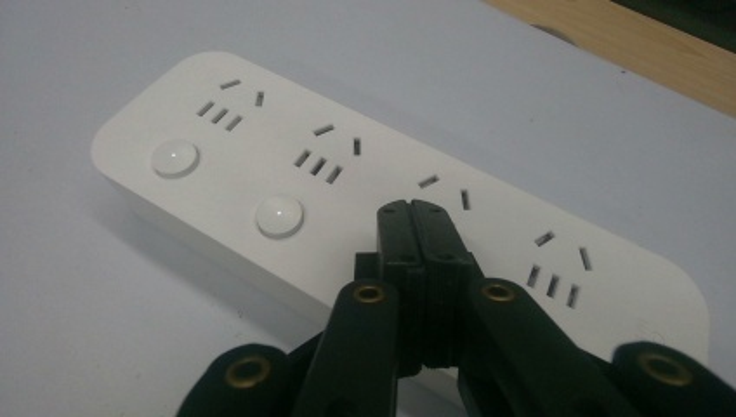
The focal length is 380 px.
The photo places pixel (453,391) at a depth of 97 millimetres.
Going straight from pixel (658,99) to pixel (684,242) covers 85 millimetres.
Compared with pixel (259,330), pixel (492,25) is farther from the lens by 90 millimetres.
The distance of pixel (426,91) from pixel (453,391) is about 144 millimetres.
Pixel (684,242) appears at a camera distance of 164 millimetres.
